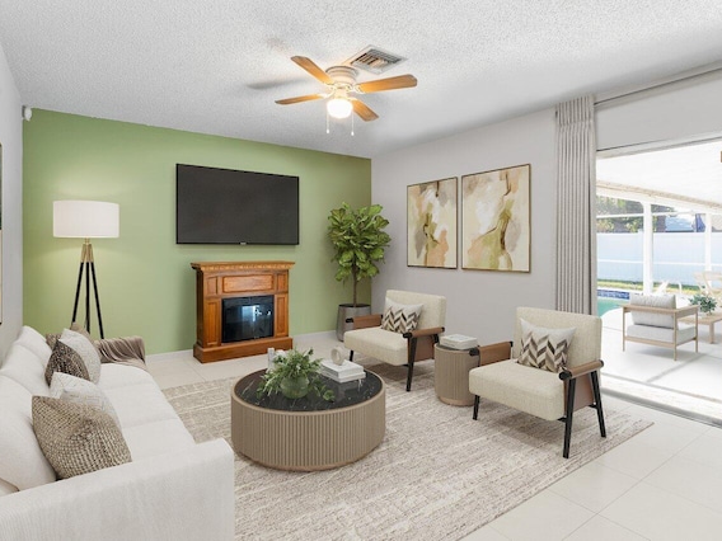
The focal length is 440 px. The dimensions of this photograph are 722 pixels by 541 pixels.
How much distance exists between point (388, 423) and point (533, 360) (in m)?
1.22

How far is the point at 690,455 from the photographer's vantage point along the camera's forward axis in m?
3.02

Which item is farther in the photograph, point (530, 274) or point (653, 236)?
point (530, 274)

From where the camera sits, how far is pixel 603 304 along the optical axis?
433cm

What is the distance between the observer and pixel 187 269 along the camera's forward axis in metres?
5.36

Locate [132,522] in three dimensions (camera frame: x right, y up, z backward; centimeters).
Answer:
(-73, -81, -138)

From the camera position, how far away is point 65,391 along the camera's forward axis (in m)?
1.85

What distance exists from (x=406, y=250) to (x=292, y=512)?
4.54 m

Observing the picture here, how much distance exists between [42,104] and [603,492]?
5.68m

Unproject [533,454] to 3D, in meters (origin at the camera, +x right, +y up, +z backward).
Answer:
(1.15, -1.23, -2.96)

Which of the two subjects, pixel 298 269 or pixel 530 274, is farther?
pixel 298 269

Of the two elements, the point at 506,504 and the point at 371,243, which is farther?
the point at 371,243

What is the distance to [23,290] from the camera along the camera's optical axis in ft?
14.2

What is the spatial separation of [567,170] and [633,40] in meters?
1.43

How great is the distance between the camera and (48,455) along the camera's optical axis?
1469mm

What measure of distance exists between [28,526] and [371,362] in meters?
4.09

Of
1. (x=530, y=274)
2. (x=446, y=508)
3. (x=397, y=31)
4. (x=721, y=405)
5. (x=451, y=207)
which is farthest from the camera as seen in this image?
(x=451, y=207)

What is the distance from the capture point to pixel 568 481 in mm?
2634

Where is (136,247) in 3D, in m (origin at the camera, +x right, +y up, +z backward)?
(-2.62, 0.27, -4.99)

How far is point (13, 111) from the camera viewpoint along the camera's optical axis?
3.62m

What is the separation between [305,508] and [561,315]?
238 cm

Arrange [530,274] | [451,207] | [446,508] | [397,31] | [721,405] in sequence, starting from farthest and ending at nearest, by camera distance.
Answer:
1. [451,207]
2. [530,274]
3. [721,405]
4. [397,31]
5. [446,508]

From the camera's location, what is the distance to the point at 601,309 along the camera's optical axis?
433 cm
